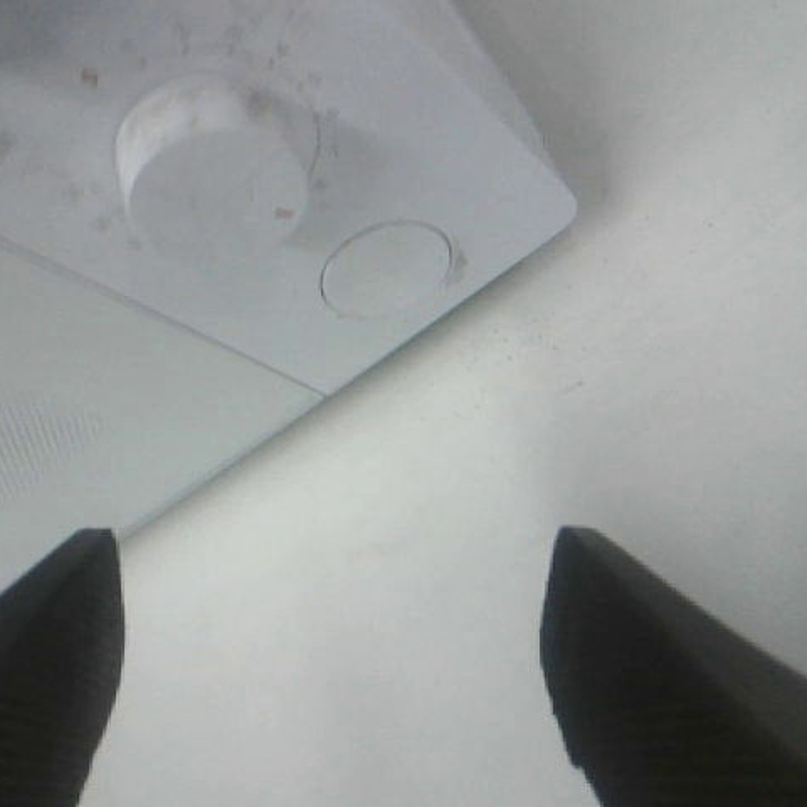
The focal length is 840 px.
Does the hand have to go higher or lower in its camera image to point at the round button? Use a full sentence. In my own camera frame, to point at the round button I have to go up.
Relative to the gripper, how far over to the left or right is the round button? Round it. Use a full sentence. For the fingers to line up with the round button, the hand should shift 2 centimetres to the right.
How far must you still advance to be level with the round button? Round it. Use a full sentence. The fingertips would draw level with the round button after a forward move of 11 centimetres.
